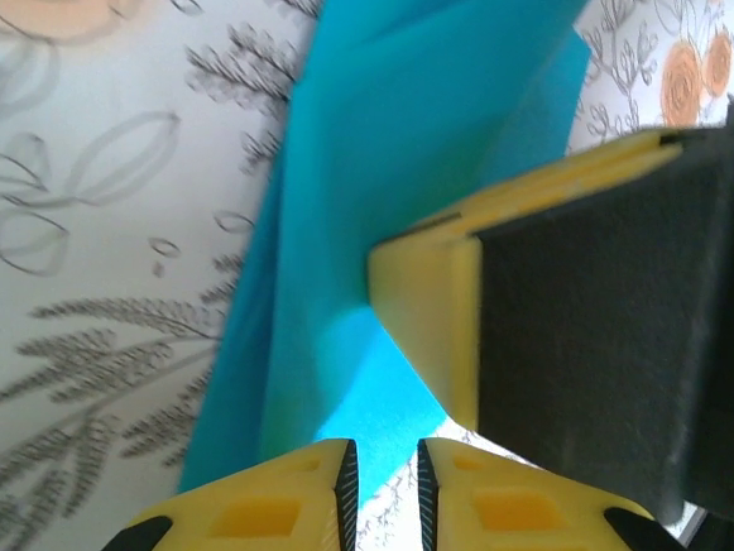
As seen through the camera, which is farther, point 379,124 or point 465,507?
point 379,124

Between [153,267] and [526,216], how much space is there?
0.062 m

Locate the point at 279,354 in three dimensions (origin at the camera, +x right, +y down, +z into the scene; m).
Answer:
(-0.017, 0.016, 0.099)

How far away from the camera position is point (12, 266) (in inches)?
2.85

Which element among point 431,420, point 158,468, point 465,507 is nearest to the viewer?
point 465,507

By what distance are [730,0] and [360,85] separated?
0.713 ft

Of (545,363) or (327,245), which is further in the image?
(327,245)

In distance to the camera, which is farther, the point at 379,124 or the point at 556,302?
the point at 379,124

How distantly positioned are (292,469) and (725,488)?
69 millimetres

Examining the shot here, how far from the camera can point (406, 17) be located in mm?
107

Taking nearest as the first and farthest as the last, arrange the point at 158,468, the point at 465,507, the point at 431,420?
1. the point at 465,507
2. the point at 158,468
3. the point at 431,420

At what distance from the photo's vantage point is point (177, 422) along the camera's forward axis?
0.299 ft

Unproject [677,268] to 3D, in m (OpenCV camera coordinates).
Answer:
(0.041, -0.001, 0.064)

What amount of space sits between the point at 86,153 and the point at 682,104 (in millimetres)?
223

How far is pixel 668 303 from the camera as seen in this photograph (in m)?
0.066

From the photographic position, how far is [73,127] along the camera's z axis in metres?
0.075

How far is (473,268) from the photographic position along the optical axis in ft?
0.251

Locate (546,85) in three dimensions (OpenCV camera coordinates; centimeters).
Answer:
(5.1, -5.4, 13.9)

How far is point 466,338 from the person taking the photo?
0.081 meters

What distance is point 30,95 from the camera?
0.233ft

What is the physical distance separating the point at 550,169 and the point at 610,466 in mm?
64

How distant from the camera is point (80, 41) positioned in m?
0.073
